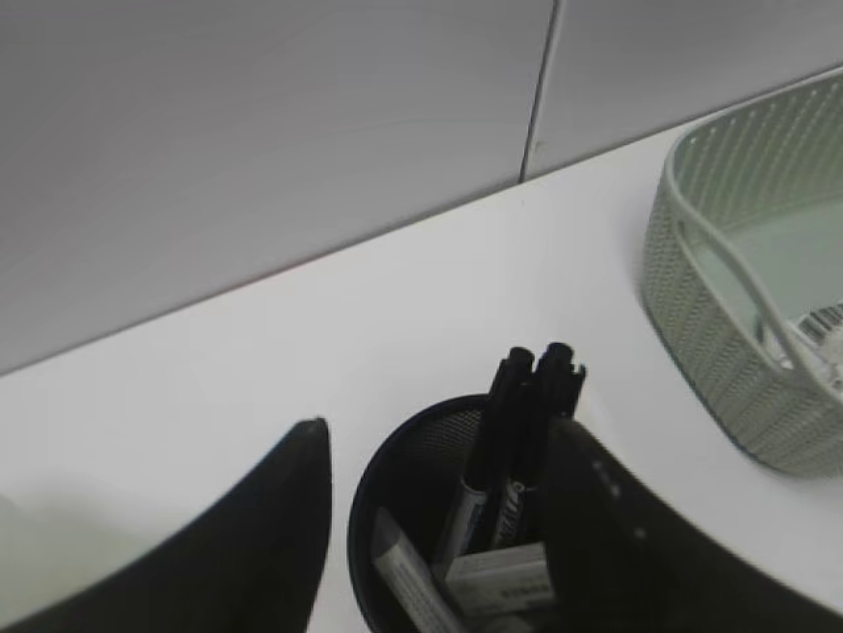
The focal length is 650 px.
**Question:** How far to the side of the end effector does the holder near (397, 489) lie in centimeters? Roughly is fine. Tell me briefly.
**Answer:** Best guess: 1 cm to the left.

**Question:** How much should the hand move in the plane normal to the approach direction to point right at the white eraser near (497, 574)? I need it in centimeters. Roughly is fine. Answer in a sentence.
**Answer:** Move the gripper 2 cm to the right and 7 cm down.

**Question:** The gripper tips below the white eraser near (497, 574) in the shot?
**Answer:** No.

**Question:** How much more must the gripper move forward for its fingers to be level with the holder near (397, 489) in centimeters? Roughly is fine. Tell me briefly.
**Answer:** Looks like 6 cm.

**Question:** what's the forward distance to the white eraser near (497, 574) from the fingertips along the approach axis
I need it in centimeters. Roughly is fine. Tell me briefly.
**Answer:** 5 cm forward.

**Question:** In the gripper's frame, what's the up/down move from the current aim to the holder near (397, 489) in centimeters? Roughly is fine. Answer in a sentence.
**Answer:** That's 5 cm down, gripper frame.

